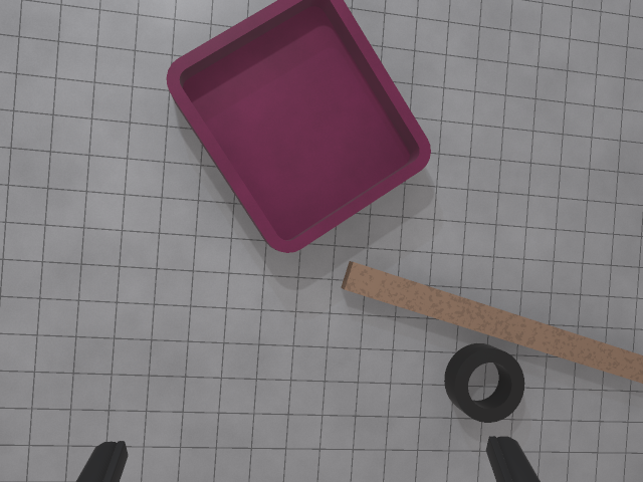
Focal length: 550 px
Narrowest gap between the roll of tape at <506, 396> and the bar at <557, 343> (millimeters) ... 7
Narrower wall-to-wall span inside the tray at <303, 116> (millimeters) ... 109
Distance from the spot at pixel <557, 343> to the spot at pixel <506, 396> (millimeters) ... 53
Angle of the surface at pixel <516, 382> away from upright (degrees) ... 88
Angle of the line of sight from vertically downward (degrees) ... 9
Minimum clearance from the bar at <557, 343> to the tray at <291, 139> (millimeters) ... 28
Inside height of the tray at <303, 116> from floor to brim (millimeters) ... 20
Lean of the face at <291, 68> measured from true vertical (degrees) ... 90
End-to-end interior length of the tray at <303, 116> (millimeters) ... 124
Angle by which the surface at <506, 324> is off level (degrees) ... 0
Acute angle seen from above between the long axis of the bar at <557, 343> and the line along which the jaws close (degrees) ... 18
